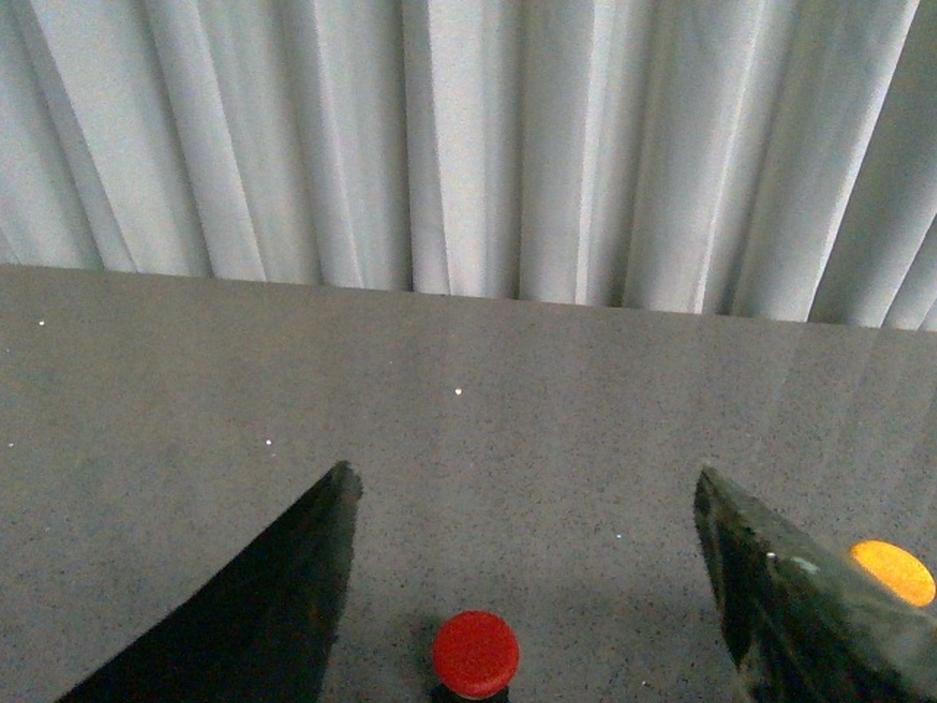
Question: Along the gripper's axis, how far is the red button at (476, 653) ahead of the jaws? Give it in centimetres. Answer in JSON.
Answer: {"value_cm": 8}

